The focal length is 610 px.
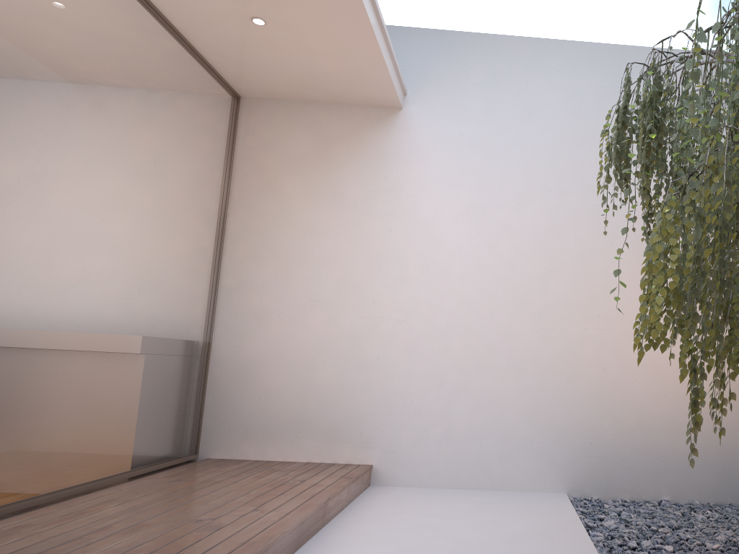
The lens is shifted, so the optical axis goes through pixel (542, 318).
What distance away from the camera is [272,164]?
417 cm

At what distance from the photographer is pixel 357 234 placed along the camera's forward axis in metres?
4.17

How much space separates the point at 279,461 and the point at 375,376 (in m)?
0.82

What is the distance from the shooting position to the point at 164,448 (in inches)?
141

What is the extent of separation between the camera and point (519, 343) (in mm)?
4174

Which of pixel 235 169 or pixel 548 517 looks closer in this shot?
pixel 548 517

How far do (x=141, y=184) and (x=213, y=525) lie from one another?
6.17ft

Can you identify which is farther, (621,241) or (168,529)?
(621,241)

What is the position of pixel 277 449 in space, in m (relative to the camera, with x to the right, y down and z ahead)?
(-1.72, 0.87, 4.01)

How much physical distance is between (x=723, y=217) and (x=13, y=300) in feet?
8.86

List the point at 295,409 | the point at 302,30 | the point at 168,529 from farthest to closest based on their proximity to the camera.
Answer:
1. the point at 295,409
2. the point at 302,30
3. the point at 168,529

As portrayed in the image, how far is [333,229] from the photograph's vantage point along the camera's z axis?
164 inches

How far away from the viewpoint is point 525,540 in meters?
2.91

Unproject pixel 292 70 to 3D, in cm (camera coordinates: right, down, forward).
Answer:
(-157, -154, 378)

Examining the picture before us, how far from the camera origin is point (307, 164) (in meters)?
4.18

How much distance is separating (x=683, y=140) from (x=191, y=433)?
3.52 metres

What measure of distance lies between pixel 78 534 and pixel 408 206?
264 cm

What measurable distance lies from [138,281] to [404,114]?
1.99m

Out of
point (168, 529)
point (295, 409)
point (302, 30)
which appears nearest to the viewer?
point (168, 529)

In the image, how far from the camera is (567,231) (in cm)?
426

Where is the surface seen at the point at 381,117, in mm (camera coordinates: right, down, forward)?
(-1138, -1405, 4244)

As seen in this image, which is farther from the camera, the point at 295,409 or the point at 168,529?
the point at 295,409

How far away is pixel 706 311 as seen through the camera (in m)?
1.51
